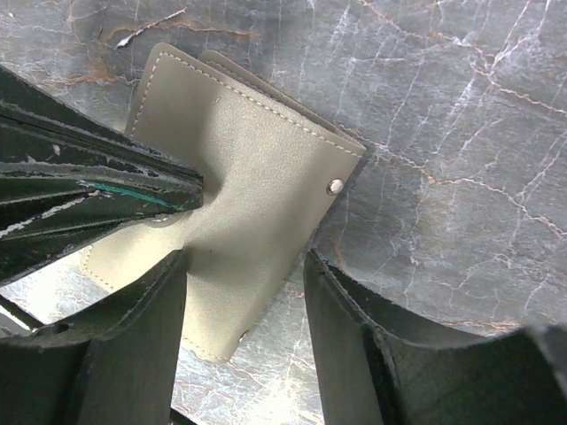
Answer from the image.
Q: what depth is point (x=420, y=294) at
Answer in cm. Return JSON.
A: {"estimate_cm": 15.0}
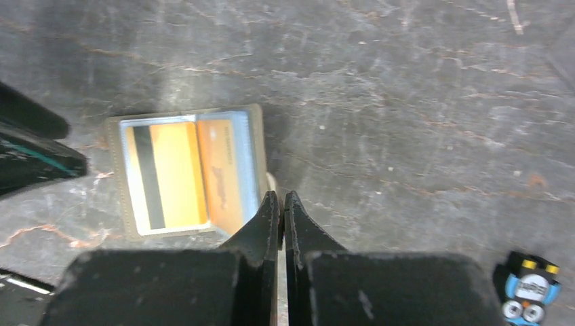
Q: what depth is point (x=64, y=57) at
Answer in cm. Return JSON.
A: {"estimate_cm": 22.4}
